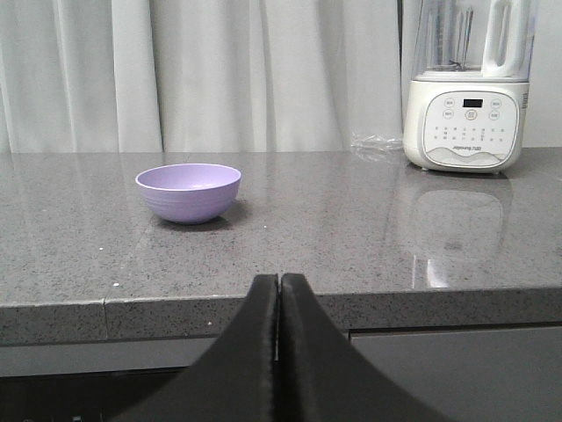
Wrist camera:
- Can you tell me which is farther away, the spot at x=238, y=331 or the spot at x=393, y=282?
- the spot at x=393, y=282
- I need to know if the spot at x=175, y=35 is closer than 50 cm to the camera. Answer yes or no.
- no
- How far does the camera sit from the spot at x=262, y=338?
- 8.4 cm
- am i right that the spot at x=468, y=29 is further from camera than the spot at x=362, y=117
Answer yes or no.
- no
- How far does the camera sit from the spot at x=515, y=159?
- 77.7 cm
- how far is the spot at x=515, y=159 from the spot at x=175, y=35 in real life
- 72.3 cm
